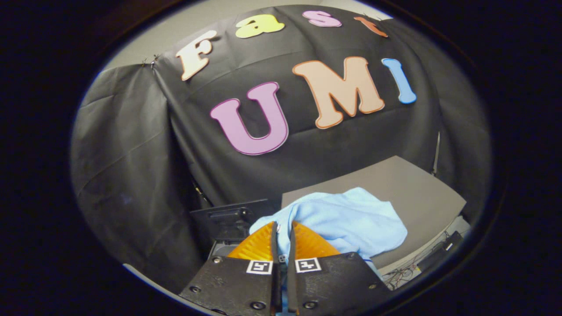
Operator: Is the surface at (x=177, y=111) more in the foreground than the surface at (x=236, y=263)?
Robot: no
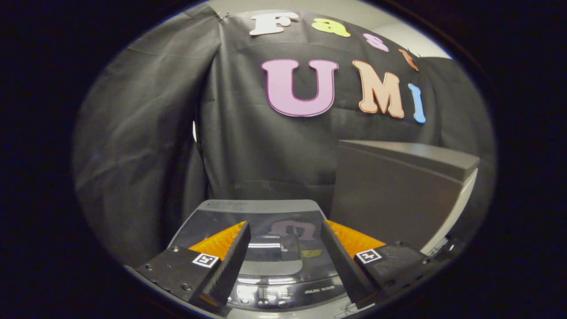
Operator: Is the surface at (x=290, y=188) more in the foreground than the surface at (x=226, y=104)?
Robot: no
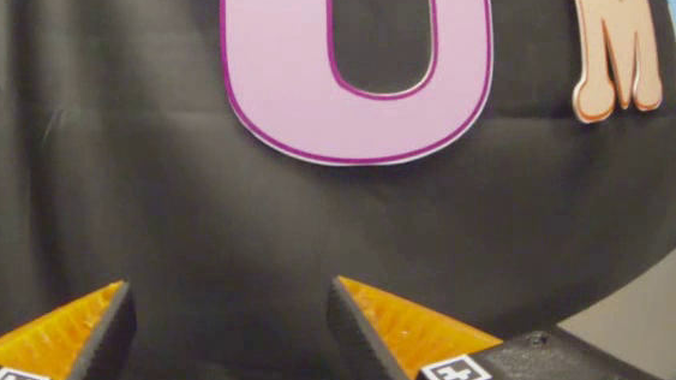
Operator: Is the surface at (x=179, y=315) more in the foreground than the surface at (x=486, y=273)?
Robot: yes
